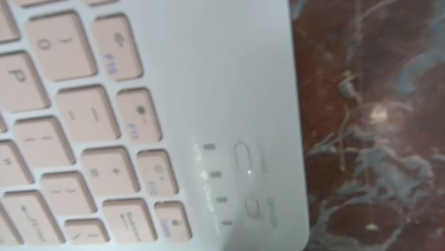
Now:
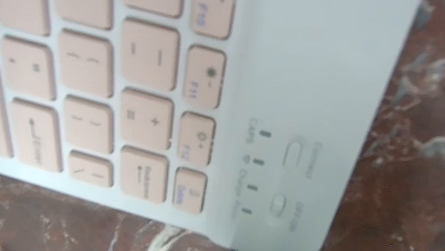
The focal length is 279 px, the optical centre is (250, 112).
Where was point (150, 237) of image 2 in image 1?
out of view
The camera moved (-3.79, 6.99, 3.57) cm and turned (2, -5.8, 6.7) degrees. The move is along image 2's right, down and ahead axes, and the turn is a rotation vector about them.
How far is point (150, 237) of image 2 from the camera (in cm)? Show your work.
Same point in image 1: out of view, so can't triangulate
Estimated depth ≈ 10.0 cm
